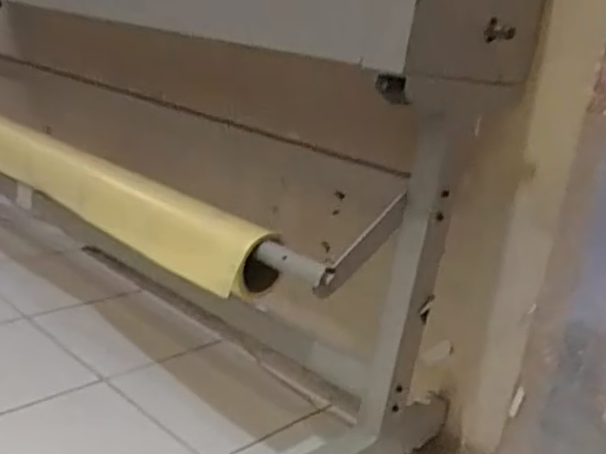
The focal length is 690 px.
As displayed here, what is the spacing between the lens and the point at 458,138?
968 mm

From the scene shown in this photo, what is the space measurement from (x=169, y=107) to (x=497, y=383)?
776 millimetres

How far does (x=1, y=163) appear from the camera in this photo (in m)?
1.34

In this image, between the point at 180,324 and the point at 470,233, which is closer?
the point at 470,233

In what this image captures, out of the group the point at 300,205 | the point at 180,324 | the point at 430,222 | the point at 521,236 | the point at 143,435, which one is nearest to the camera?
the point at 430,222

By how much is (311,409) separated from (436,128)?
1.950 feet

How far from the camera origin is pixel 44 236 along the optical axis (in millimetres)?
1871

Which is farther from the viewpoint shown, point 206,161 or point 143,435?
point 206,161

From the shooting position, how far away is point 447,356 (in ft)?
3.80

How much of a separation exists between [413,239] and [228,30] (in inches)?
16.90

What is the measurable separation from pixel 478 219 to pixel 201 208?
0.43m

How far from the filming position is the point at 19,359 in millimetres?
1334

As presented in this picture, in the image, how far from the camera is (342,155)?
102.3 cm

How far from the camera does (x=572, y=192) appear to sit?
0.97 m

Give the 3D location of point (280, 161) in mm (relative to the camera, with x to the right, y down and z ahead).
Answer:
(-39, -116, 1216)

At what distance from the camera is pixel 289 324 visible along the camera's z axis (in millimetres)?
1195

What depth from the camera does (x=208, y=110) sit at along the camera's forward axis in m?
1.24

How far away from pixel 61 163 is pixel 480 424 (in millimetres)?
852

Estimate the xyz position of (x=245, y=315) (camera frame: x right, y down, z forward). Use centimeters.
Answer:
(-10.3, 15.9, 122.6)

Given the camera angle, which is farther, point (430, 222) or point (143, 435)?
point (143, 435)

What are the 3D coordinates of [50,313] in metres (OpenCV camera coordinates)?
(-0.540, 0.186, 1.447)

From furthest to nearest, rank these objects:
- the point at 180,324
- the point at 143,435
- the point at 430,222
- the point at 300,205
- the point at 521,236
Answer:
the point at 180,324 → the point at 300,205 → the point at 143,435 → the point at 521,236 → the point at 430,222

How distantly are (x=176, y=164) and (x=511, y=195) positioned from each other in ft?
2.43
